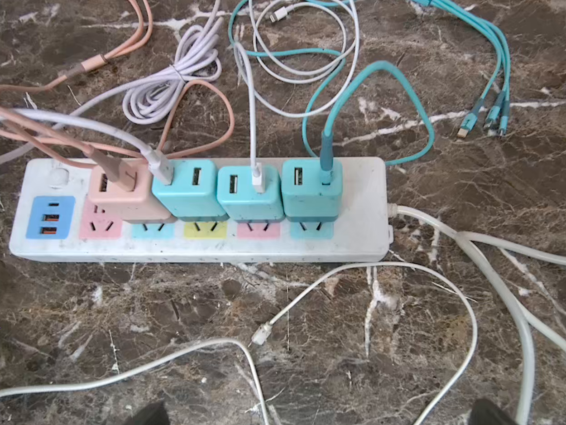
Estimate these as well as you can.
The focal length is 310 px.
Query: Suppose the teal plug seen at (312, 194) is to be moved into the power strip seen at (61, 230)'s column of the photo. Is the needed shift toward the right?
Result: no
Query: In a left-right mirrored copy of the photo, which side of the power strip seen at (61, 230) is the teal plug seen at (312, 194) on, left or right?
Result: left
